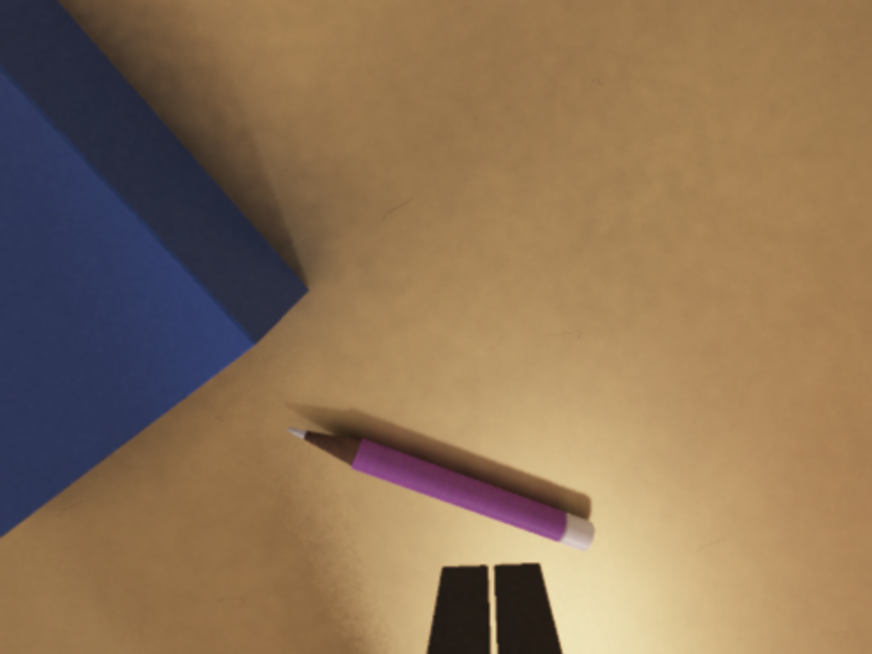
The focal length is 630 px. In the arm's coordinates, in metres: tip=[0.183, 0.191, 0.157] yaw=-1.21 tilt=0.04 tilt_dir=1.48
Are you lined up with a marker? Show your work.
Marker: pixel (456, 489)
Where the gripper would land: (494, 369)
Offset right in the picture: about -0.016 m
Offset up in the picture: about -0.045 m
Picture right, in the arm's axes = (cos(yaw), sin(yaw)) = (cos(-1.21), sin(-1.21)) = (0.353, -0.936)
Picture up, in the arm's axes = (-sin(yaw), cos(yaw)) = (0.936, 0.353)
Move = offset right * picture right + offset up * picture up = -0.016 * (0.353, -0.936) + (-0.045) * (0.936, 0.353) = (-0.048, -0.001) m
New position = tip + move = (0.183, 0.191) + (-0.048, -0.001) = (0.135, 0.190) m
Distance to move = sqrt((-0.048)^2 + (-0.001)^2) = 0.048 m
Lined up (within 0.02 m)? 0.048 >= 0.02, so no
